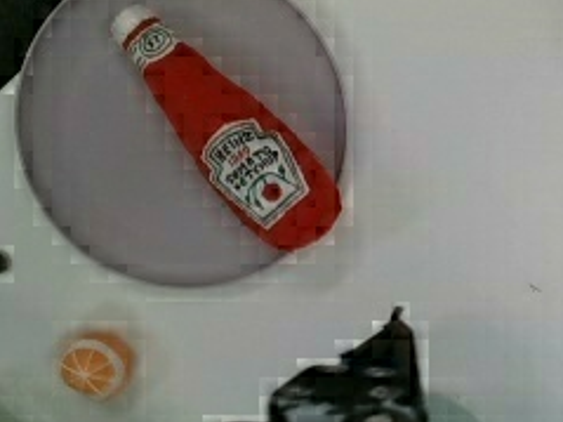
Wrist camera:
Operator: Let me know the depth of the plate at (76,166). (in inches) Round it.
Robot: 23
Operator: How far into the scene is the spot at (41,213), counting from the camera, in inches? Round it.
Robot: 23
Operator: Depth reading at the spot at (432,281), in inches? Round it.
Robot: 21
Operator: Estimate the distance from the camera to the spot at (142,211). (in inches) Round it.
Robot: 22
Operator: Give me the direct distance from the spot at (64,262) to the plate at (76,166). (in inches) Round it.
Robot: 3
